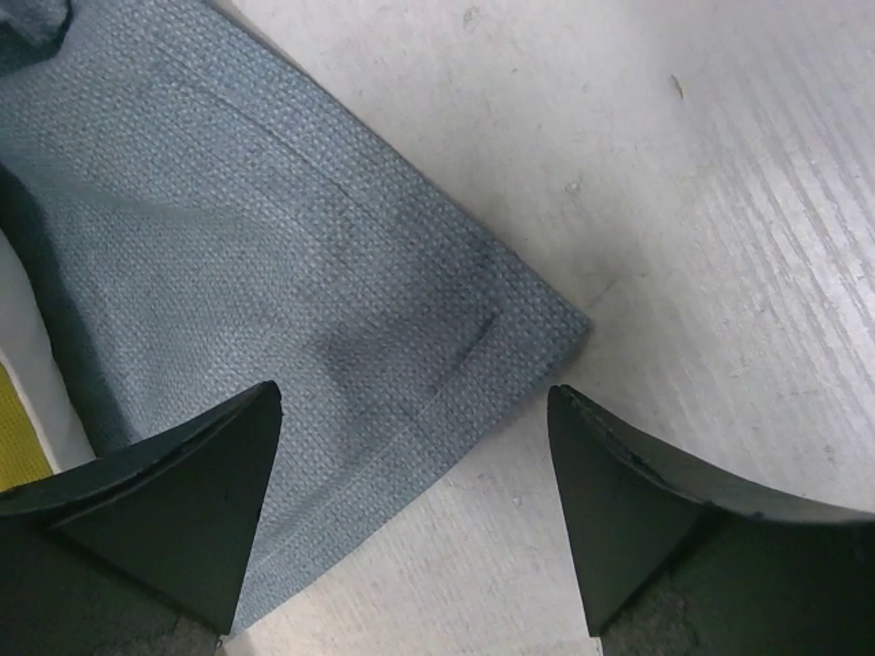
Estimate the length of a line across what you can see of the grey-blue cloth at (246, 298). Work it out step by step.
Physical size ≈ 19.0 cm
Edge pixels: (29, 66), (424, 488)
Apparent size = √((424 − 29)² + (488 − 66)²) = 578 px
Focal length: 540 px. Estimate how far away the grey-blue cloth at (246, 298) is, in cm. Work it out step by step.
Depth = focal length × physical size ÷ apparent size = 540 × 19.0 ÷ 578 = 17.8 cm
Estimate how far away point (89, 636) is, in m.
0.070
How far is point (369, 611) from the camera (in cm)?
19.7
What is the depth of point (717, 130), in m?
0.128
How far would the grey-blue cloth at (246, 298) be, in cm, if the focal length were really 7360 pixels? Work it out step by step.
Depth = focal length × physical size ÷ apparent size = 7360 × 19.0 ÷ 578 = 241.9 cm
